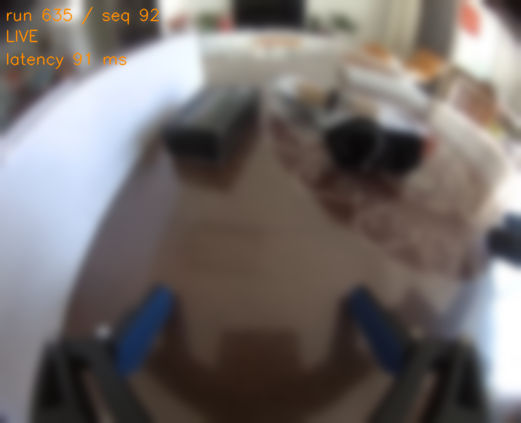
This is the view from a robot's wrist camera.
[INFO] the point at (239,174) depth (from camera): 0.17 meters
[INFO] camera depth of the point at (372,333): 0.08 meters
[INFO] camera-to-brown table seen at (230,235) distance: 0.14 meters
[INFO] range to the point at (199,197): 0.16 meters
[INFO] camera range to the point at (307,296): 0.12 meters
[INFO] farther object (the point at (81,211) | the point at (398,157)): The point at (398,157)
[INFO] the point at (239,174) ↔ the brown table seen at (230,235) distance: 0.06 meters
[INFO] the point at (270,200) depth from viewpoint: 0.16 meters
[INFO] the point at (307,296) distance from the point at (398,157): 0.14 meters
